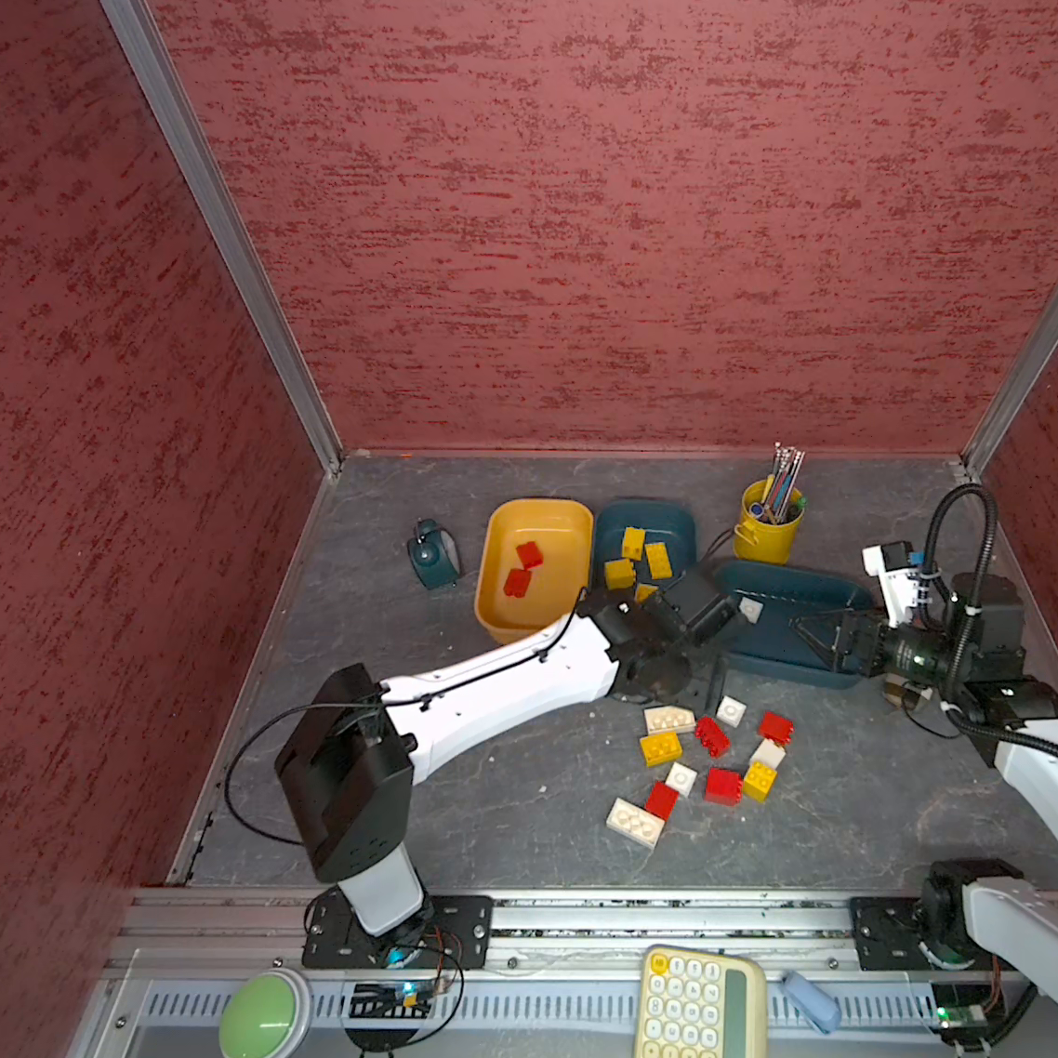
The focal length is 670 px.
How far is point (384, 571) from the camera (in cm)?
108.0
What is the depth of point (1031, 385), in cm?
113.4
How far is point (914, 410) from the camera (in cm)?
120.5
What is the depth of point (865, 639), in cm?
71.0
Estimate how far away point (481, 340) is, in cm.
108.8
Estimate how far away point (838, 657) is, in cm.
71.6
